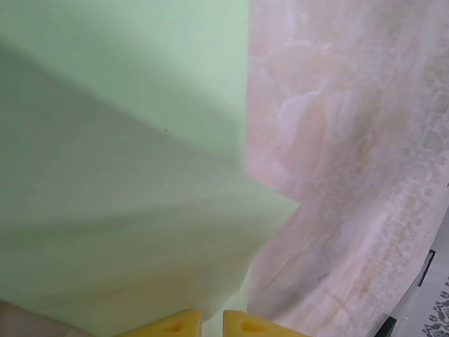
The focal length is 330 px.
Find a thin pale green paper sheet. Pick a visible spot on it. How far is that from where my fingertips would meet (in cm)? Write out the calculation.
Where the fingertips would meet: pixel (211, 325), depth: about 9.4 cm
Thin pale green paper sheet: pixel (88, 218), depth: about 5.8 cm
Ahead = object depth - fingertip depth = 5.8 - 9.4 = -3.6 cm
Right of the fingertips: about -2.2 cm
Down from the fingertips: about -3.2 cm
Straight-line distance = sqrt(ahead^2 + right^2 + down^2) = sqrt((-3.6)^2 + (-2.2)^2 + (-3.2)^2) = 5.3 cm
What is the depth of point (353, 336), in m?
0.307
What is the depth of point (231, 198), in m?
0.086
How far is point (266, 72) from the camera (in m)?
0.078
